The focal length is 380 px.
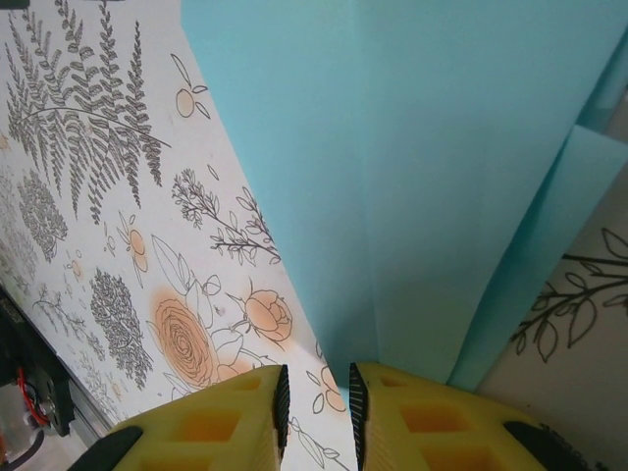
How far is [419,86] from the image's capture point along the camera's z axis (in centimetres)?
6.6

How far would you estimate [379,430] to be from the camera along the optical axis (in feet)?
0.21

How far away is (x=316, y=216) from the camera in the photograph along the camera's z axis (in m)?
0.09

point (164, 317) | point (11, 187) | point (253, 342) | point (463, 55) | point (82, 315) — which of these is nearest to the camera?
point (463, 55)

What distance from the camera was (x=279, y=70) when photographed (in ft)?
0.28

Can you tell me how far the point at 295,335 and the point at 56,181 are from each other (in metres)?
0.16

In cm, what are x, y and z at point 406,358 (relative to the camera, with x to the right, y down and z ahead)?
(1.9, 2.7, 8.3)

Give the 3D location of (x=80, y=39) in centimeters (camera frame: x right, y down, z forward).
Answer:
(-8.6, -7.1, 13.8)

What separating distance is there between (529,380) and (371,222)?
4.1cm

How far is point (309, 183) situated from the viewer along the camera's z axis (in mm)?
88

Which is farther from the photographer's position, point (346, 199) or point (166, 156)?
point (166, 156)

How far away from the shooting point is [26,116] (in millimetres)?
194

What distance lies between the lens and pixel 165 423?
64 millimetres

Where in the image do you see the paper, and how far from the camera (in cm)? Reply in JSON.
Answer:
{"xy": [442, 177], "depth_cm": 6.8}

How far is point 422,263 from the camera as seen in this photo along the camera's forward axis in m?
0.07

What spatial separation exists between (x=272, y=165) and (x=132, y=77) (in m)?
0.07

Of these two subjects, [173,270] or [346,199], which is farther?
[173,270]

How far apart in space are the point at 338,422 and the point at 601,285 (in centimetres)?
7.4
